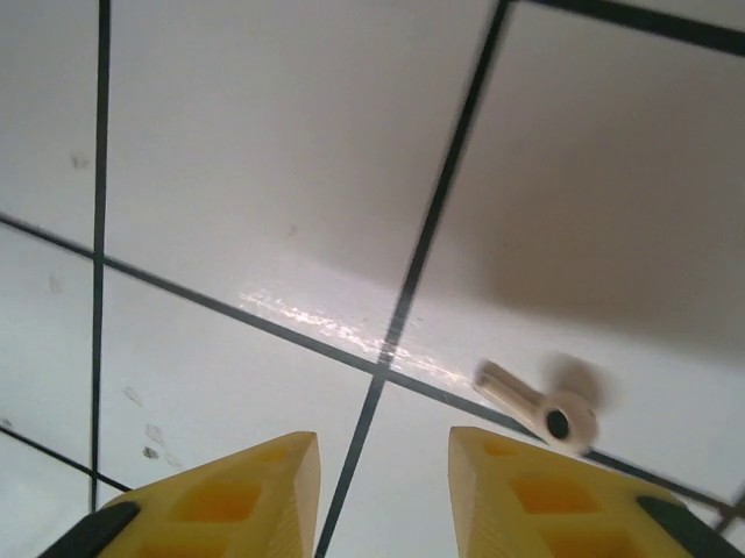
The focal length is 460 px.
How far is the earbud from the fingertips along the camera's axes (x right, y down, z forward)? Express x, y, z in centimetres as the signed offset from the fingertips to it. -> (4.7, 0.0, 2.5)
I'm trying to figure out where the tile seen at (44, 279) is compared to the tips of the gripper fingers. Can you give me x, y, z in centimetres? The axes follow the camera: x right, y down, z forward. -> (-11.7, -3.6, 6.7)
